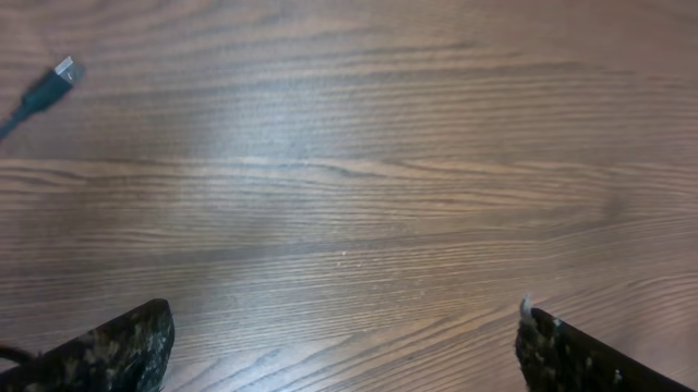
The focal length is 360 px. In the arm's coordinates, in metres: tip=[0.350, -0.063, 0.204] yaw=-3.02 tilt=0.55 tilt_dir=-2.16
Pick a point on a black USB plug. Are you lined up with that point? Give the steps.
Black USB plug: pixel (55, 85)
Where the gripper would land: (251, 225)
Gap right in the image: about -0.126 m
Gap up in the image: about 0.097 m
Image right, in the arm's axes = (cos(yaw), sin(yaw)) = (cos(-3.02), sin(-3.02)) = (-0.993, -0.121)
Image up, in the arm's axes = (-sin(yaw), cos(yaw)) = (0.121, -0.993)
Move = gap right * image right + gap up * image up = -0.126 * (-0.993, -0.121) + 0.097 * (0.121, -0.993) = (0.137, -0.081) m
Target = tip + move = (0.350, -0.063) + (0.137, -0.081) = (0.487, -0.144) m
Length of the move = sqrt(0.137^2 + (-0.081)^2) = 0.159 m
Lined up (within 0.02 m)? 0.159 >= 0.02, so no
